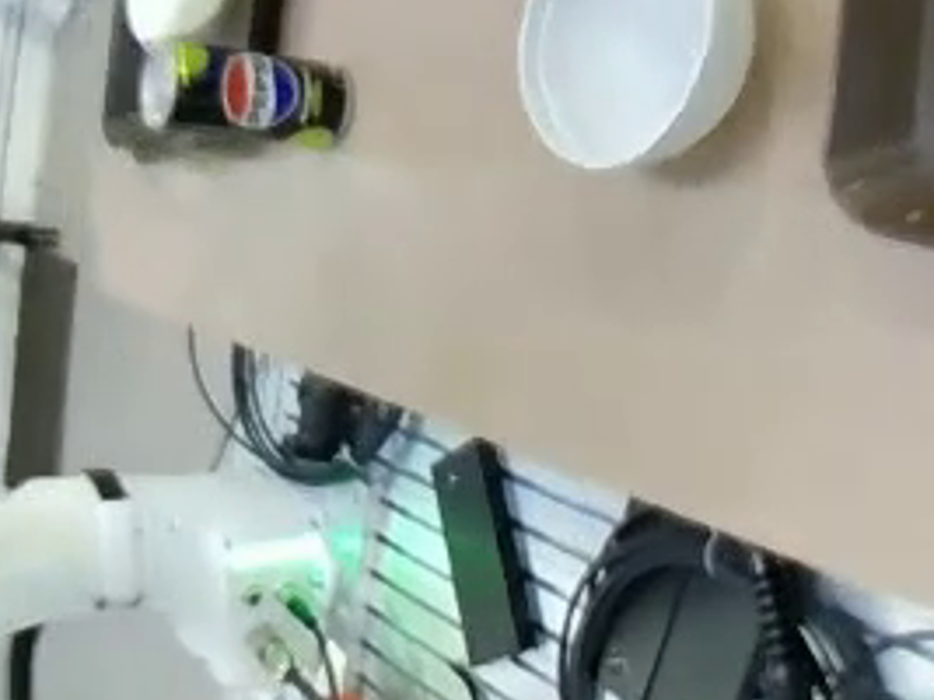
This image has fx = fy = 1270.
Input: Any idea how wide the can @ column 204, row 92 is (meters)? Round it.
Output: 0.05 m or so.
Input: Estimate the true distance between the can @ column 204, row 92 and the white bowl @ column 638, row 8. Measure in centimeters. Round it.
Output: roughly 27 cm
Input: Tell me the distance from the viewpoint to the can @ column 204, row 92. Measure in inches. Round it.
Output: It's about 27 in away.
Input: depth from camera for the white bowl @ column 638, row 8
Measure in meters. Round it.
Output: Close to 0.52 m.
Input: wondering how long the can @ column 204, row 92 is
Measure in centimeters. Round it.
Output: close to 12 cm
